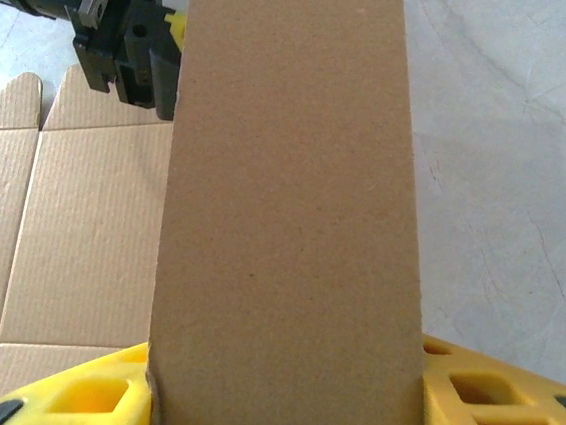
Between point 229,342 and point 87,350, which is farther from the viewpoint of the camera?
point 87,350

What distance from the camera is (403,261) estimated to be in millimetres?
73

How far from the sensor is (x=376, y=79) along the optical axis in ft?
0.271

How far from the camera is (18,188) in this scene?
0.269 metres

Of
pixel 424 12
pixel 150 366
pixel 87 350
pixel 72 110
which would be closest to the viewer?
pixel 150 366

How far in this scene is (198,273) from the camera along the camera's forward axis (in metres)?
0.072

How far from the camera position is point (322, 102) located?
8.1 centimetres

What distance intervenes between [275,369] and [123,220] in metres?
0.211

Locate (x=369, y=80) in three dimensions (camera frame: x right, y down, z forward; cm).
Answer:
(1.8, -2.8, 8.3)

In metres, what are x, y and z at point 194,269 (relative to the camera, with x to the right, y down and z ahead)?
(-0.016, 0.010, 0.072)

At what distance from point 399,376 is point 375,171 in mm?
37

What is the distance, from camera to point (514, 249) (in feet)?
0.700

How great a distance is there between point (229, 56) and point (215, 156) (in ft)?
0.076

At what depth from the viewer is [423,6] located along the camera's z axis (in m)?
0.258

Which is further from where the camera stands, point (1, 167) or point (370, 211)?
point (1, 167)

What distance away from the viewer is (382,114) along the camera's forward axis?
81mm

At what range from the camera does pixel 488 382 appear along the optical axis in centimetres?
7.1

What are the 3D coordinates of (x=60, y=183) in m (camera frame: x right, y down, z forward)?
(-0.152, -0.019, 0.265)

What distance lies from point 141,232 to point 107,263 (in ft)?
0.094

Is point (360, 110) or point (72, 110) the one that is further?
point (72, 110)

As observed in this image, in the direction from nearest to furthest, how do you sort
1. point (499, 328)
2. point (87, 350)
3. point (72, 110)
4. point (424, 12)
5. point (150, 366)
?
point (150, 366) < point (499, 328) < point (87, 350) < point (424, 12) < point (72, 110)

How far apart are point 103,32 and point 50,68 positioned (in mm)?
147
